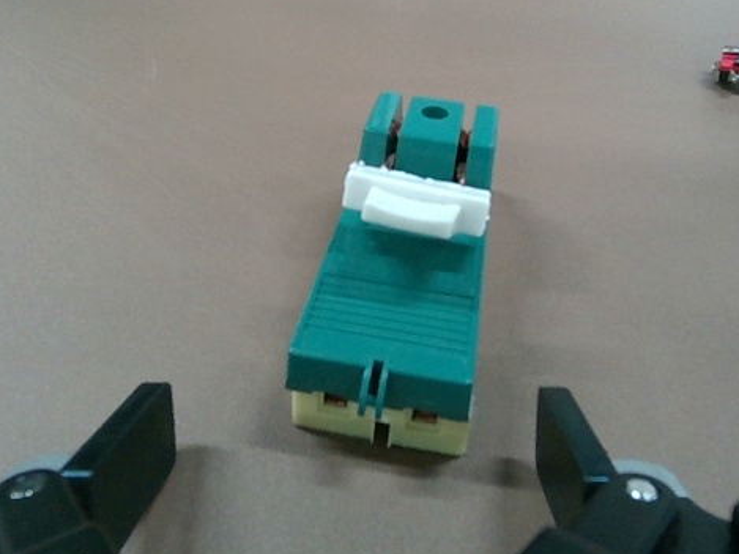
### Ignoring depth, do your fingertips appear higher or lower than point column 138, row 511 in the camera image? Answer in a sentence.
In the camera image, the fingertips appear higher than point column 138, row 511.

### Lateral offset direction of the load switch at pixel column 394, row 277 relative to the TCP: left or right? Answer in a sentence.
From the hand's current position, the load switch at pixel column 394, row 277 is to the right.

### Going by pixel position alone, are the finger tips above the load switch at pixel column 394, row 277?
No.

